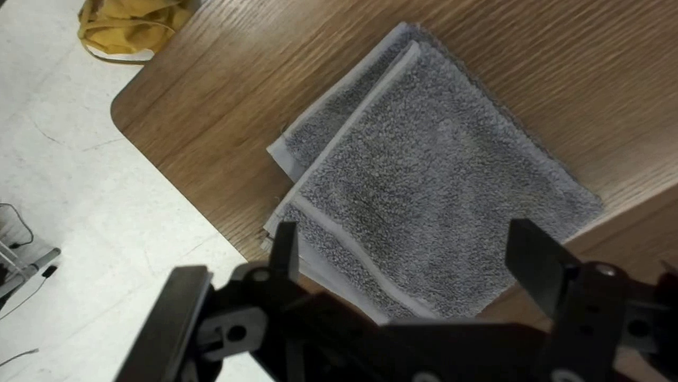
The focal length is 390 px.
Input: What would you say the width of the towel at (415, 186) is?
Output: approx. 0.149 m
